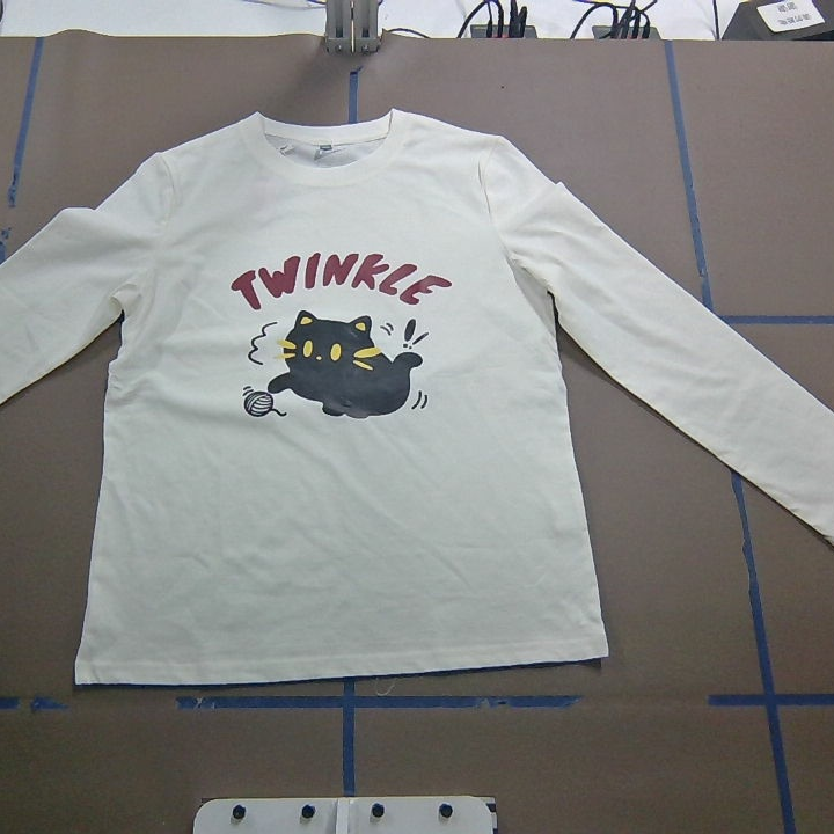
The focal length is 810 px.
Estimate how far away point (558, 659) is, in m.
0.768
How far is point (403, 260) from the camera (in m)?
0.923
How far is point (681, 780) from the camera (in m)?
0.737
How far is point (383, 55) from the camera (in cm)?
102.8
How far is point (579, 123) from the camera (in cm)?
99.8
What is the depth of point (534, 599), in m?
0.793
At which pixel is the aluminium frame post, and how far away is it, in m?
(352, 27), 0.993 m
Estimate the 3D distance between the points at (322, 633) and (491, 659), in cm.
16.3
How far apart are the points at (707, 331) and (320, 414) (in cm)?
43.8
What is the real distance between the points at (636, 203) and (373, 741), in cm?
67.2
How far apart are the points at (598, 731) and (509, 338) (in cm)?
40.6
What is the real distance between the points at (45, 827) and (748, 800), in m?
0.629
